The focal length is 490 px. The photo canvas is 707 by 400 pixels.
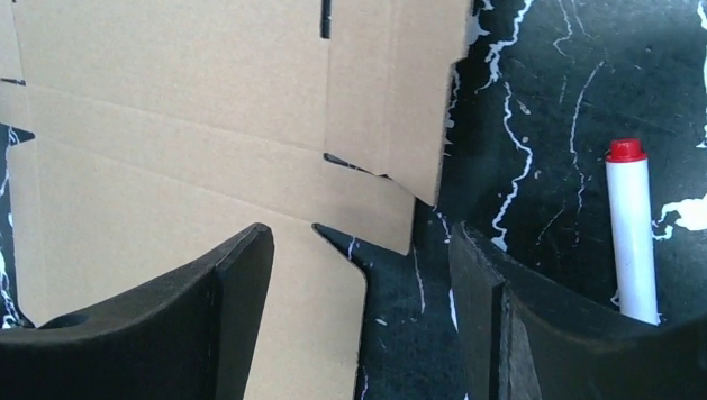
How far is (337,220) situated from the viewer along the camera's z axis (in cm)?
18.5

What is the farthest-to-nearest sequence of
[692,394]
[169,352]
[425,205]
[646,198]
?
[425,205] → [646,198] → [169,352] → [692,394]

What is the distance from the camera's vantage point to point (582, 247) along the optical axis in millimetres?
142

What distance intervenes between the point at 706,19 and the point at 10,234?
0.386 meters

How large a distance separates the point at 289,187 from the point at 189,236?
0.225 ft

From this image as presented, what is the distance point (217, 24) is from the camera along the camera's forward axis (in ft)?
0.622

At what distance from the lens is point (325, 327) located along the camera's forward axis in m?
0.201

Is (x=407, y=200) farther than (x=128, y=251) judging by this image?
No

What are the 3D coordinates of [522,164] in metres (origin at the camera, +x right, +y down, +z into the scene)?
(0.051, -0.011, 0.145)

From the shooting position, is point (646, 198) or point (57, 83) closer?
point (646, 198)

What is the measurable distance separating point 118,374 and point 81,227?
9.76 inches

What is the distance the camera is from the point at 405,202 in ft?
0.551

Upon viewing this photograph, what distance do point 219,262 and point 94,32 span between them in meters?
0.176

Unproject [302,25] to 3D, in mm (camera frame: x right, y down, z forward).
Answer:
(-17, -61, 169)

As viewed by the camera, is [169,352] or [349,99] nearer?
[169,352]

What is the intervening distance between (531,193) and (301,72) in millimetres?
90

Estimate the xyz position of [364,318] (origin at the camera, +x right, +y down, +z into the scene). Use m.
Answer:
(0.005, 0.046, 0.193)

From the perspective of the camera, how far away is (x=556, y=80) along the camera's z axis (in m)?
0.133

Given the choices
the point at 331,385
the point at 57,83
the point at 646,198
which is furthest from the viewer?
the point at 57,83

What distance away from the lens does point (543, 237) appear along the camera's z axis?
14.7cm

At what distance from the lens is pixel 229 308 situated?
108 millimetres

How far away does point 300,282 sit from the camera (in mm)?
202

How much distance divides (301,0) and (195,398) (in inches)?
5.13
